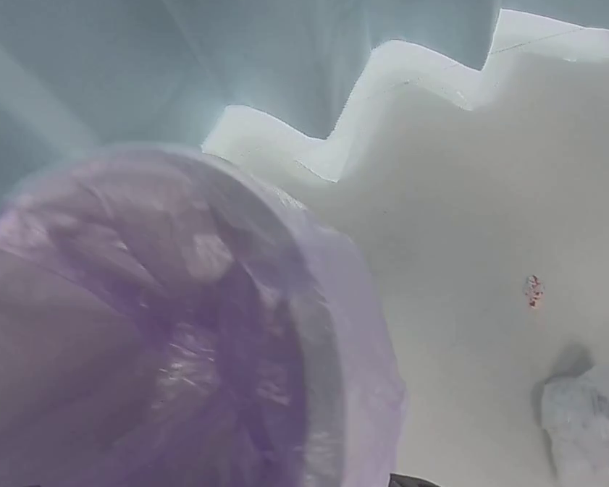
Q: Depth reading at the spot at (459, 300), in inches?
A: Depth: 13.4 in.
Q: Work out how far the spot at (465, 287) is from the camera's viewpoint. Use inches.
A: Its depth is about 13.5 in.
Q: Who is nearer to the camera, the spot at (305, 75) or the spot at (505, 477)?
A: I'd say the spot at (505, 477).
